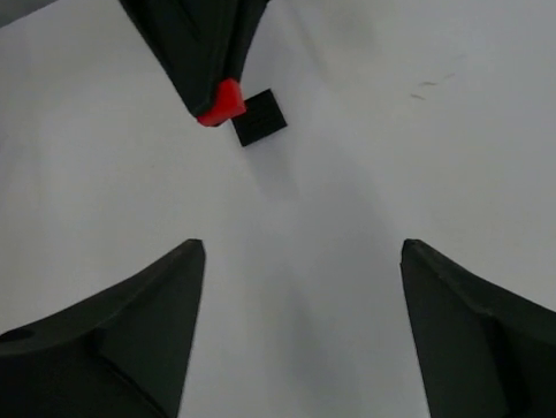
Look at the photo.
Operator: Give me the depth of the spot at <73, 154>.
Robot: 48.4 cm
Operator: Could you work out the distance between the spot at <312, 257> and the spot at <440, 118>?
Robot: 16.6 cm
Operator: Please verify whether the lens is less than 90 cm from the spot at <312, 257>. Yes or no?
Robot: yes
